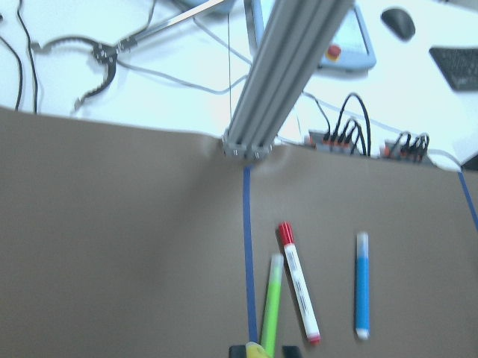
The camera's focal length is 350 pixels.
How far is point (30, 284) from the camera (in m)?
0.36
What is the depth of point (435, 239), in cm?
55.1
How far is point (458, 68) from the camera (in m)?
1.03
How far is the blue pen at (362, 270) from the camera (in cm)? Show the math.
Actual size ~ 15.0 cm
Edges: (362, 232), (362, 338)
Apparent size = 338 - 232 = 106 px
Depth = focal length * actual size / apparent size = 350 * 15.0 / 106 = 49.5 cm
